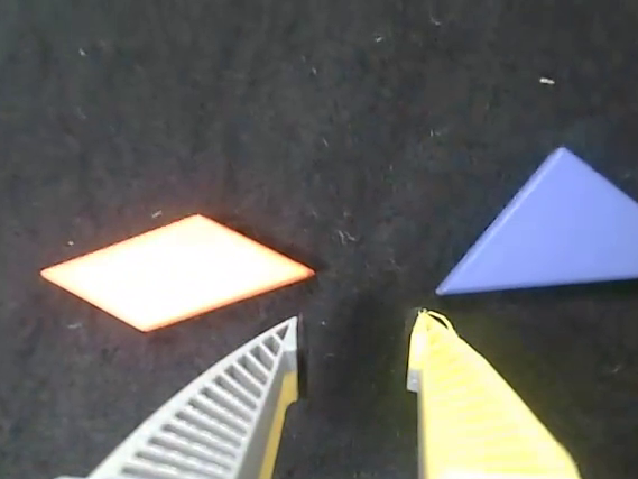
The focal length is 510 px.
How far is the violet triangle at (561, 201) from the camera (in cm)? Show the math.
Physical size ≈ 3.4 cm
Opposite edges: (557, 148), (568, 284)
Apparent size = √((568 - 557)² + (284 - 148)²) = 136 px
Distance = focal length × physical size / apparent size = 510 × 3.4 / 136 = 12.8 cm
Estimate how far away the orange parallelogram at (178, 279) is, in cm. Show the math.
Physical size ≈ 2.8 cm
Opposite edges: (162, 227), (191, 317)
Apparent size = √((191 - 162)² + (317 - 227)²) = 95 px
Distance = focal length × physical size / apparent size = 510 × 2.8 / 95 = 15.0 cm
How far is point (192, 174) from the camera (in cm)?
15.3
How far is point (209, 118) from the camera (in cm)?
15.3
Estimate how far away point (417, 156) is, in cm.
14.3
